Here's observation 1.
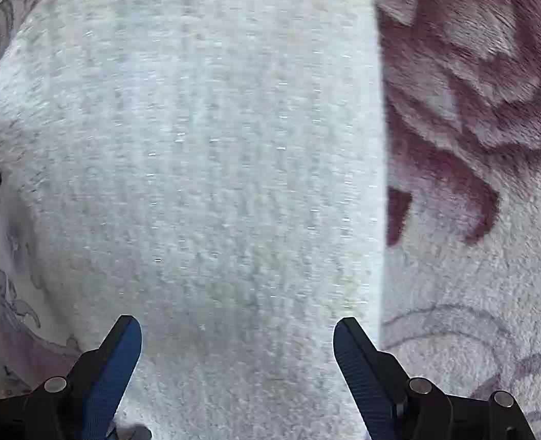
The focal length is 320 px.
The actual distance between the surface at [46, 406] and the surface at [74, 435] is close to one centimetre.
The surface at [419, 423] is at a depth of six centimetres.
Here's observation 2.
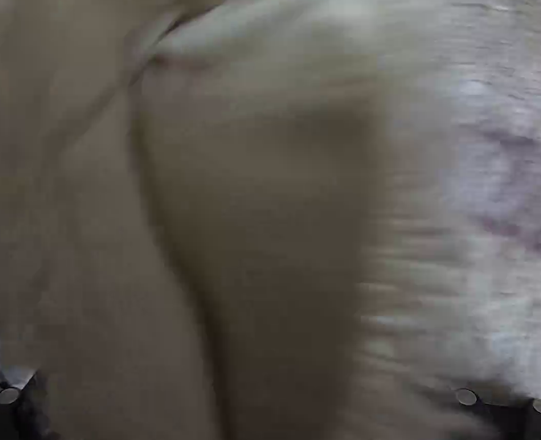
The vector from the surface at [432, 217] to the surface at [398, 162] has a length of three centimetres.
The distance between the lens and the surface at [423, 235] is twelve centimetres.
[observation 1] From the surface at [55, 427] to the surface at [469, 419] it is ten centimetres.
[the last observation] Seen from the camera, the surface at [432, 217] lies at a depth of twelve centimetres.
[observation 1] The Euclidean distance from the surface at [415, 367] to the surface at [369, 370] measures fifteen centimetres.
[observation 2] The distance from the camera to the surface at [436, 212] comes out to twelve centimetres.
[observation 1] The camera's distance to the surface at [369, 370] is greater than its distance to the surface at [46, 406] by three centimetres.
